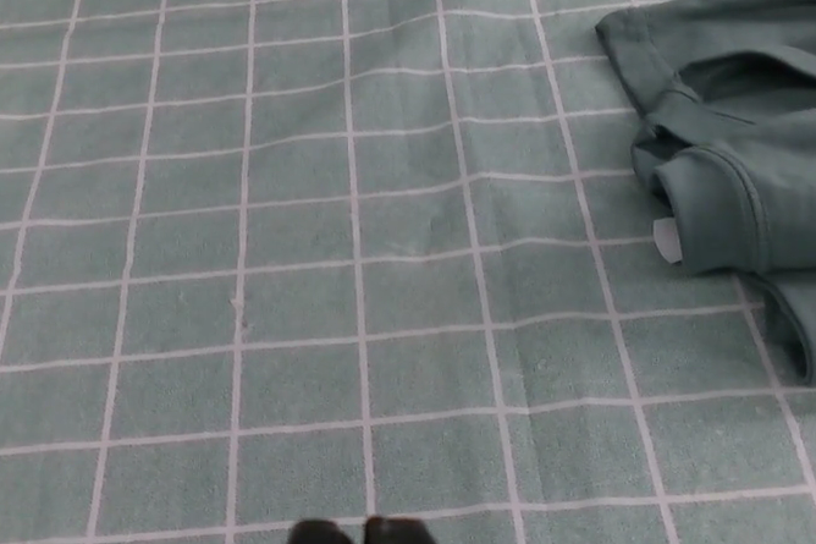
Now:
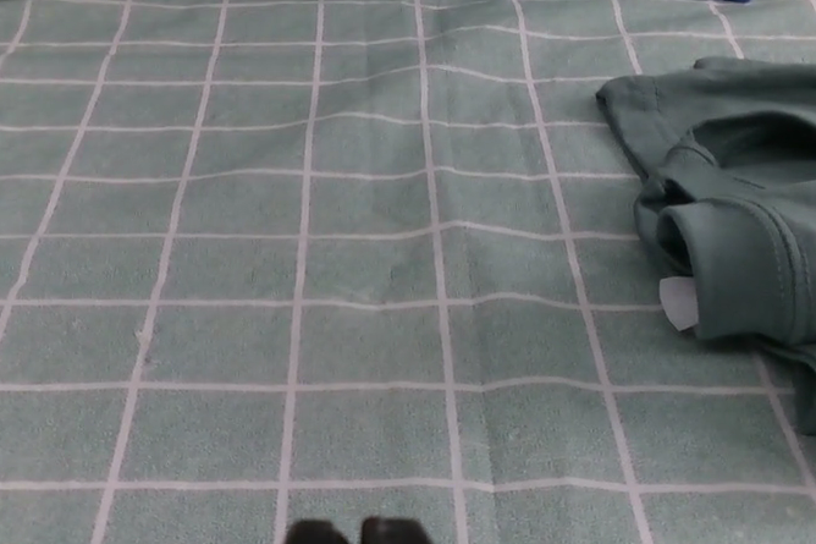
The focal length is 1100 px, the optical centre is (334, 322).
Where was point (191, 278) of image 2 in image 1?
[267, 245]
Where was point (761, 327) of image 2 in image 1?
[733, 263]
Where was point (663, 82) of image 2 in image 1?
[653, 13]
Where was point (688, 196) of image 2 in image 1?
[675, 138]
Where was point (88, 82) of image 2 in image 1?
[147, 55]
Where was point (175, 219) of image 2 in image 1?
[245, 190]
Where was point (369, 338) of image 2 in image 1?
[419, 288]
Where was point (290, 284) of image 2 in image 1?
[349, 243]
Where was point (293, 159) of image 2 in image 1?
[337, 121]
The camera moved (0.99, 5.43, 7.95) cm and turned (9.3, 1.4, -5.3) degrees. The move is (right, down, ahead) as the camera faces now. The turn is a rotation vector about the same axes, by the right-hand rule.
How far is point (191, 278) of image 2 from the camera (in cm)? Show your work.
Same point in image 1: (267, 245)
Lens distortion: small
With the camera's turn undone = (267, 245) rotated by (-9.3, -1.4, 5.3) degrees = (239, 417)
Parallax in y = 417 - 278 = 139 px
Pixels from centre = 417 - 322 = 95 px
Depth = (focal length * move down - pixels from centre * move ahead) / parallax = (1100 * 5.43 - 95 * 7.95) / 139 = (5973 - 755.25) / 139 = 5217.75 / 139 = 37.5 cm
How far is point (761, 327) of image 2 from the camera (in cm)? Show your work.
Same point in image 1: (733, 263)
Lens distortion: small
With the camera's turn undone = (733, 263) rotated by (-9.3, -1.4, 5.3) degrees = (701, 478)
Parallax in y = 478 - 327 = 151 px
Pixels from centre = 478 - 322 = 156 px
Depth = (focal length * move down - pixels from centre * move ahead) / parallax = (1100 * 5.43 - 156 * 7.95) / 151 = (5973 - 1240.2) / 151 = 4732.8 / 151 = 31.3 cm
